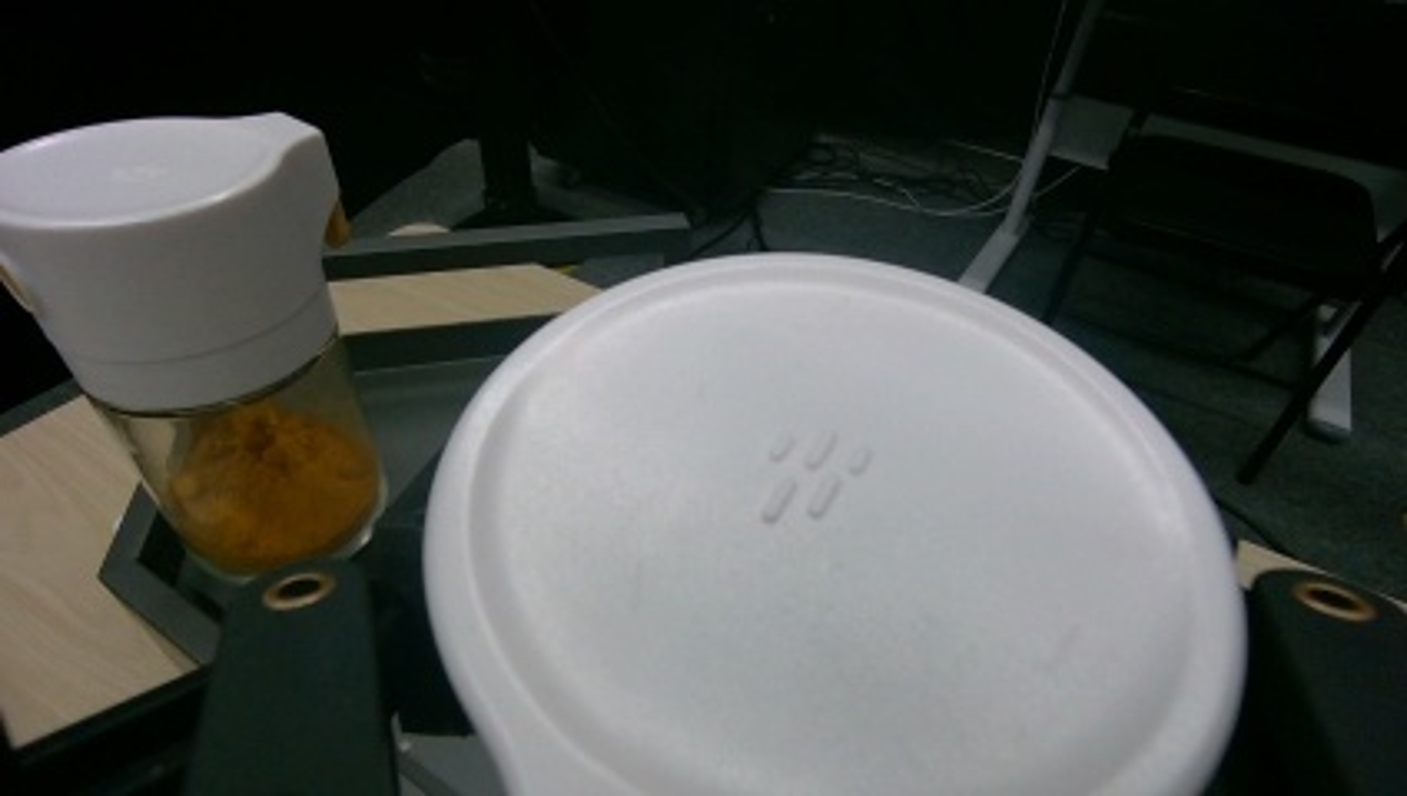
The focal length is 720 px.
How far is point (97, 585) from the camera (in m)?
0.35
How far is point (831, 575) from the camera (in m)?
0.07
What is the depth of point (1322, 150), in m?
1.50
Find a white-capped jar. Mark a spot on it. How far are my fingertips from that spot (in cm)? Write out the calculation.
Where the fingertips would meet: pixel (759, 439), depth ~ 11.2 cm
White-capped jar: pixel (831, 532), depth ~ 7.0 cm
Forward = object depth - fingertip depth = 7.0 - 11.2 = -4.2 cm
Right of the fingertips ~ 0.4 cm
Down from the fingertips ~ 0.7 cm
Total distance = sqrt(forward**2 + right**2 + down**2) = sqrt((-4.2)**2 + 0.4**2 + 0.7**2) = 4.3 cm
